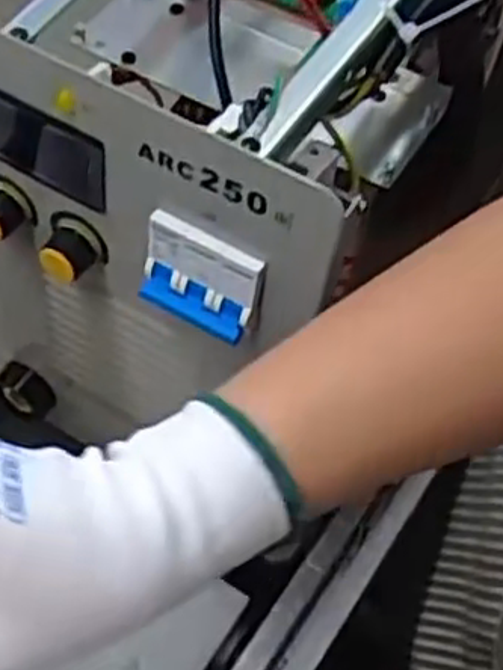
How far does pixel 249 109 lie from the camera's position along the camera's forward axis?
425mm

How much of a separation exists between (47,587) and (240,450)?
0.073 metres

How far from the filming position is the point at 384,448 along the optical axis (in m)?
0.327

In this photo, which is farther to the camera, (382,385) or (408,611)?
(408,611)

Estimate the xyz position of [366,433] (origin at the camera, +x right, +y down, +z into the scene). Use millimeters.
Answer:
(36, 31, 322)

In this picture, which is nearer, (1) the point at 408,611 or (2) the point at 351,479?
(2) the point at 351,479

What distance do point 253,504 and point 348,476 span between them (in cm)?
3.6

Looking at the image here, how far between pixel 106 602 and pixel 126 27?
0.334 meters

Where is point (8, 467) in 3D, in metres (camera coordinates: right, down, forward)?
(-0.071, 0.039, 0.288)

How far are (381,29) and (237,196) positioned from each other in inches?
4.01

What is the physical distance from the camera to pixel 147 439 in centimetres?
32.6

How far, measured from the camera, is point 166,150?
0.392 meters

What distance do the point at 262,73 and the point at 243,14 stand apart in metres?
0.034

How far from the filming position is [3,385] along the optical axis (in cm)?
60.3

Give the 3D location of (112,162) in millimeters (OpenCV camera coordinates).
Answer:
(-58, -71, 415)

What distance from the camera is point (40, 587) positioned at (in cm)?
27.4

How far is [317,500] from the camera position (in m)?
0.320

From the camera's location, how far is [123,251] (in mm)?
454

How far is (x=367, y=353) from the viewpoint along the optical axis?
12.68 inches

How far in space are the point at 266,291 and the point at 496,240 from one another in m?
0.108
